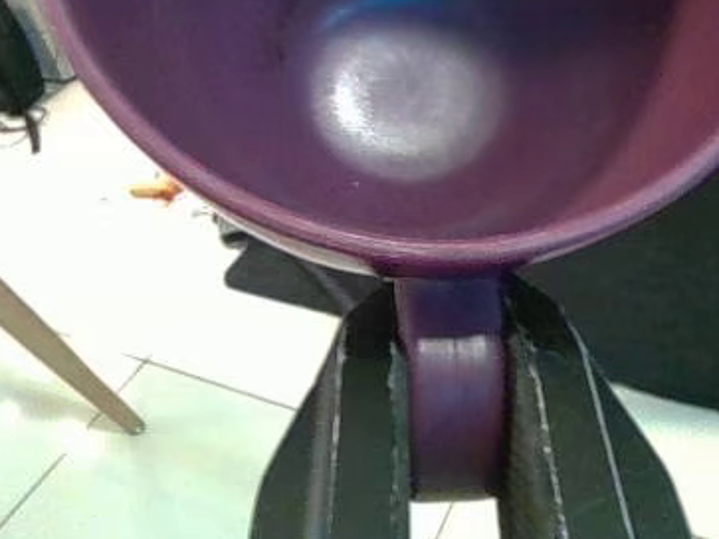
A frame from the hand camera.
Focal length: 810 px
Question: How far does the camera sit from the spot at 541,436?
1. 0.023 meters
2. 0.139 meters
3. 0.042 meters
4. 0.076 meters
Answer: 4. 0.076 meters

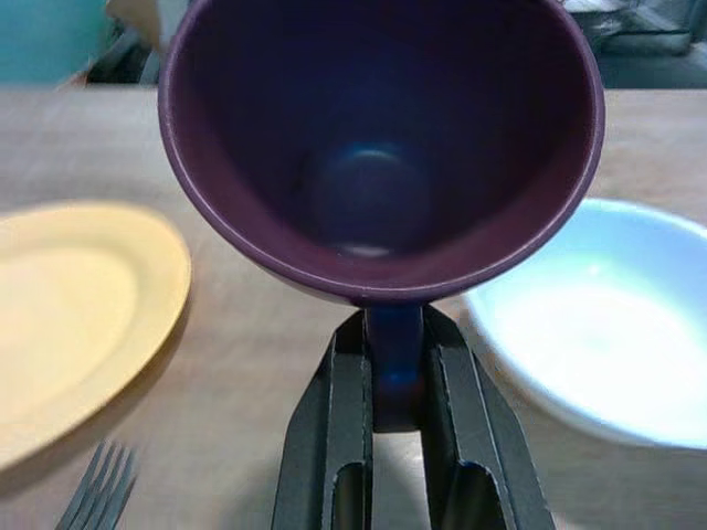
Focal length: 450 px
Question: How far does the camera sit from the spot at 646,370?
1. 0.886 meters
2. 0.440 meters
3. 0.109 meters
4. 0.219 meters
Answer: 4. 0.219 meters

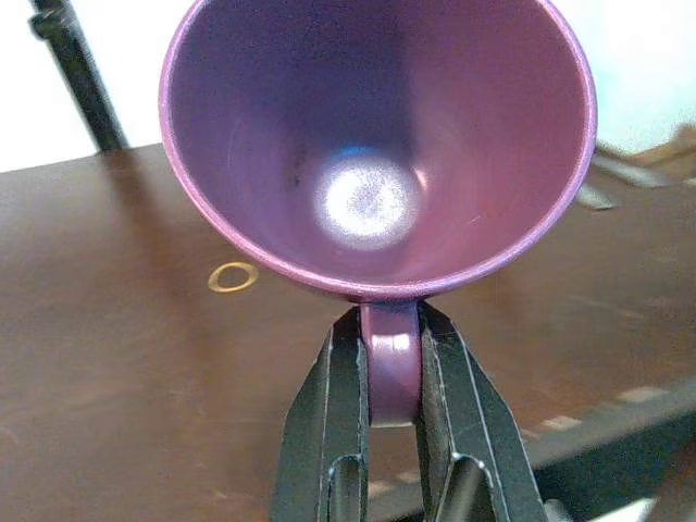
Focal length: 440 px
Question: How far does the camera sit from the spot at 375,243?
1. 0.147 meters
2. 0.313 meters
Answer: 1. 0.147 meters

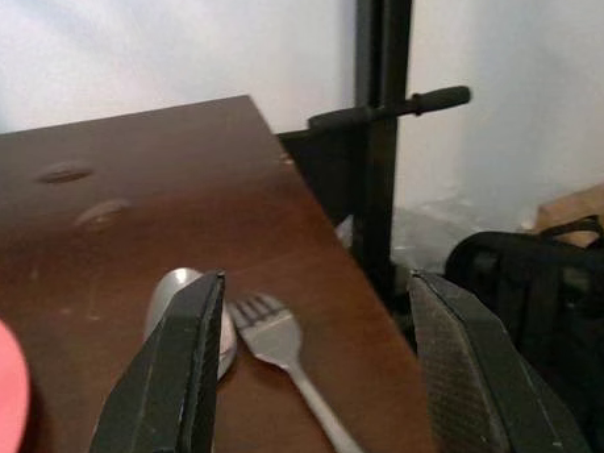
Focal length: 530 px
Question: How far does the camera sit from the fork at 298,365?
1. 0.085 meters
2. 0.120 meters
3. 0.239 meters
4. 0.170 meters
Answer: 3. 0.239 meters

